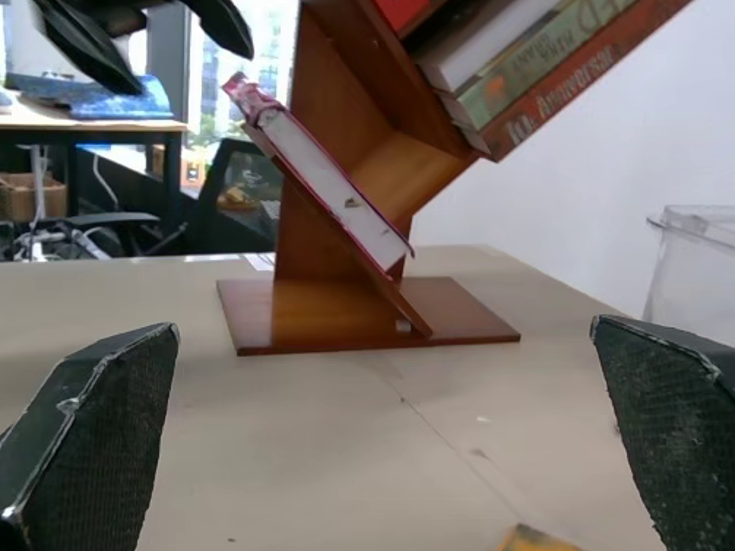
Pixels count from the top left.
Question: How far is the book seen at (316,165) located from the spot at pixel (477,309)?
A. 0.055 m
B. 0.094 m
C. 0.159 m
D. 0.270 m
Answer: D

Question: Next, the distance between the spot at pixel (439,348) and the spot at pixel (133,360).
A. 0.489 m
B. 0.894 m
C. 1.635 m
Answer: A

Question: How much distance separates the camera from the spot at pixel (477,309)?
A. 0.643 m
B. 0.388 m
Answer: A

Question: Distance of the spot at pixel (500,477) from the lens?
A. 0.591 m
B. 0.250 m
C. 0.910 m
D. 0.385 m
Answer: D

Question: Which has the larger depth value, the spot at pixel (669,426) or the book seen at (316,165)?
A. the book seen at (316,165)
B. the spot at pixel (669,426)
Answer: A

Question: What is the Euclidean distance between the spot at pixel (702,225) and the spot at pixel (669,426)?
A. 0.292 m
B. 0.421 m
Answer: B

